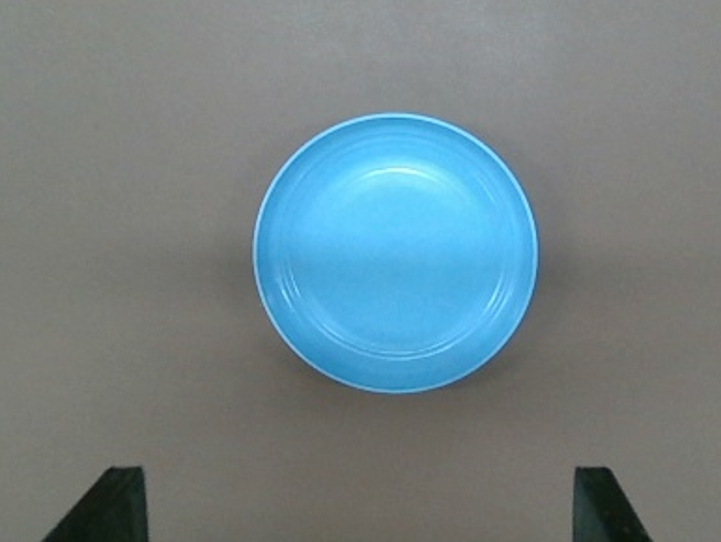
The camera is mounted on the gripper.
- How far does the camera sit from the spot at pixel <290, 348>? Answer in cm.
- Approximately 55 cm
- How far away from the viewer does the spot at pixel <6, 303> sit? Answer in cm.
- Approximately 56 cm
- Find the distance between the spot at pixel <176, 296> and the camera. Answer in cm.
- Approximately 55 cm
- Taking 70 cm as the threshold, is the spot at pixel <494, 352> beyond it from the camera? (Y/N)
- N
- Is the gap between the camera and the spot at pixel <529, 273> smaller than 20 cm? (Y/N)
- N
